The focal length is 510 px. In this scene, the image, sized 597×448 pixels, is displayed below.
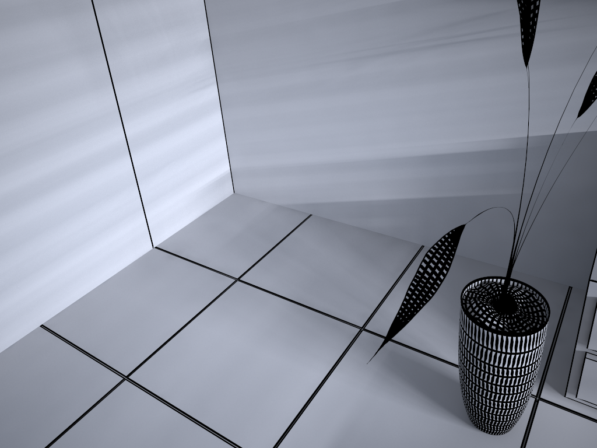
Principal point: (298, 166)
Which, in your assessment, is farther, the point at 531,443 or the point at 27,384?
the point at 27,384

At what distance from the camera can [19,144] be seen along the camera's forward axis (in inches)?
72.9

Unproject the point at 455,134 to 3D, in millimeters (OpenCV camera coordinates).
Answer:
(616, -127, 2023)

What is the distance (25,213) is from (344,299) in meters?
1.26

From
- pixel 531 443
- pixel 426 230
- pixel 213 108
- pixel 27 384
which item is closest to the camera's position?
pixel 531 443

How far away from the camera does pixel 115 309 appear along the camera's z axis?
211cm

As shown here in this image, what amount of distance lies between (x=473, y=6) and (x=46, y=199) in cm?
173

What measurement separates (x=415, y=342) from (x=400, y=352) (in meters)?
0.08

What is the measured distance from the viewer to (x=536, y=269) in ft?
6.77

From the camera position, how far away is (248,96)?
2.56m

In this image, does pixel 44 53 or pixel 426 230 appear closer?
pixel 44 53

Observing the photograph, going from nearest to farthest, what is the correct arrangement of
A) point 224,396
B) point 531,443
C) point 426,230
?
point 531,443
point 224,396
point 426,230

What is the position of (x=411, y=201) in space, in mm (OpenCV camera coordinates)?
(501, 153, 2268)

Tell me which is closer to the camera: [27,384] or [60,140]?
[27,384]

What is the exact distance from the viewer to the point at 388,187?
2309mm

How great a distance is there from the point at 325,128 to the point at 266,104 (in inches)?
13.3

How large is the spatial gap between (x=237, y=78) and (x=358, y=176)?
774 millimetres

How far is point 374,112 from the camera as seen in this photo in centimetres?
219

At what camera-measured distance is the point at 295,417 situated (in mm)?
1585

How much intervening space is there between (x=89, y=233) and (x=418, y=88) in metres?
1.48

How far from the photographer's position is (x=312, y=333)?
190cm

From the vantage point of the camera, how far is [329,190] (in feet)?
8.25

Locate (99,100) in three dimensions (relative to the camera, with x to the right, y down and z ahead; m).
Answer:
(-0.81, -0.27, 2.09)
